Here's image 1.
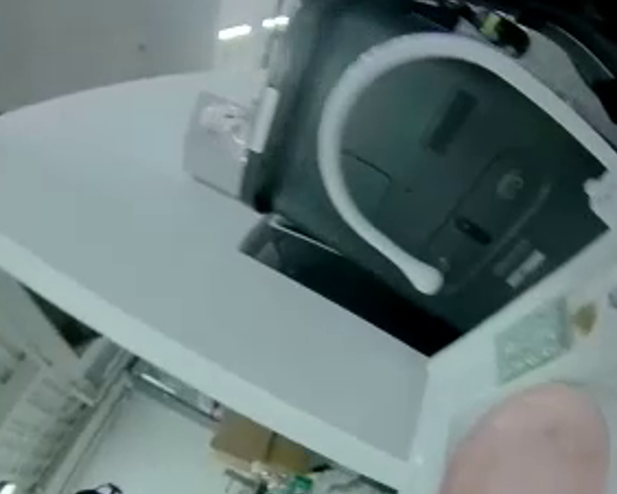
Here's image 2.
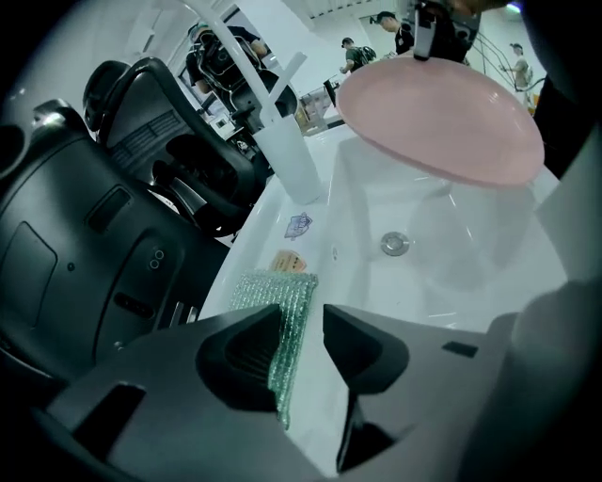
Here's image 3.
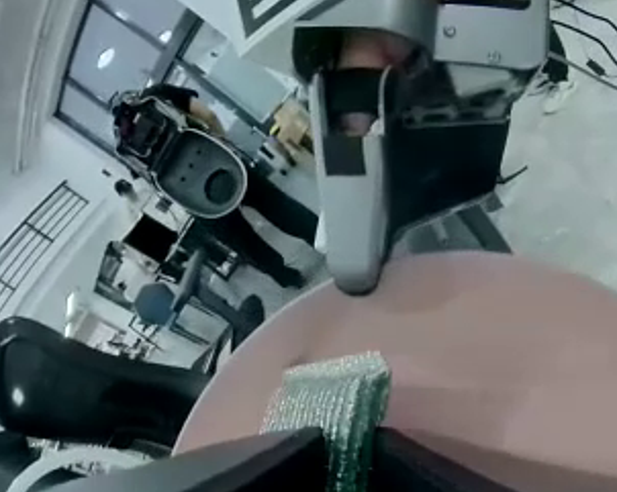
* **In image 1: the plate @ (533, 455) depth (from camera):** 268 mm
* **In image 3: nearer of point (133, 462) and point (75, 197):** Point (133, 462)
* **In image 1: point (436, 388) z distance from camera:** 518 mm
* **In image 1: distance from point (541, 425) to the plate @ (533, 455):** 37 mm
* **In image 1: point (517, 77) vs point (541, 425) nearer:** Point (517, 77)
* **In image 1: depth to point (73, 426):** 2744 mm
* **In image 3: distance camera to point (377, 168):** 132 mm
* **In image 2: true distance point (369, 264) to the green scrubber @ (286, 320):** 195 mm
